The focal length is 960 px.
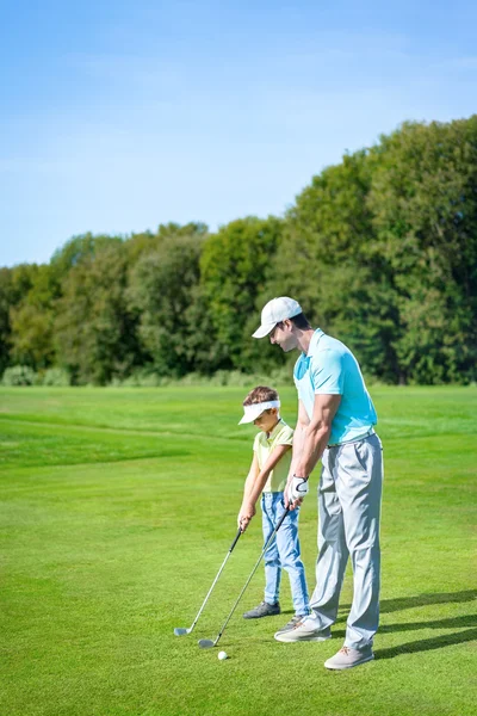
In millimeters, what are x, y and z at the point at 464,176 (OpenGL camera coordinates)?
(12682, 10206, -53781)

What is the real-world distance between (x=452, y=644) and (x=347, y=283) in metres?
53.0

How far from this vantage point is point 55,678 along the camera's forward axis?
5.41 metres

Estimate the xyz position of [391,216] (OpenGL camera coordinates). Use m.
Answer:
(8.85, 8.17, -55.38)

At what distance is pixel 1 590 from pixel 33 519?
4.03 meters

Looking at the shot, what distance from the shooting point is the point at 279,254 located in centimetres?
6794

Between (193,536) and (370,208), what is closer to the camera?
(193,536)

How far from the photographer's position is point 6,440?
989 inches

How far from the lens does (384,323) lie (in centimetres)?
5756

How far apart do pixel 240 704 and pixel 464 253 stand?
51967 mm

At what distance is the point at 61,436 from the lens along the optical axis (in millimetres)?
25984

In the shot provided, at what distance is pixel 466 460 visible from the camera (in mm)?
18500

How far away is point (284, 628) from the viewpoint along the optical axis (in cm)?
635

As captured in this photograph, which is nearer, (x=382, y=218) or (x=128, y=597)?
(x=128, y=597)

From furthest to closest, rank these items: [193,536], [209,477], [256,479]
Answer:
[209,477]
[193,536]
[256,479]

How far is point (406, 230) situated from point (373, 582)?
51.7 meters

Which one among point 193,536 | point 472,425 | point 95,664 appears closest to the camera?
point 95,664

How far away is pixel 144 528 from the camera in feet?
35.8

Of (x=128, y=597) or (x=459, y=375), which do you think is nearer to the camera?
(x=128, y=597)

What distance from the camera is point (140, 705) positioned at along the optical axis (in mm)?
4895

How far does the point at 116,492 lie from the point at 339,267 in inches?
1849

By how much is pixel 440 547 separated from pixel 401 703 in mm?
4753

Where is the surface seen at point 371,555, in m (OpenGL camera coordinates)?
(0.80, -1.19, -5.78)
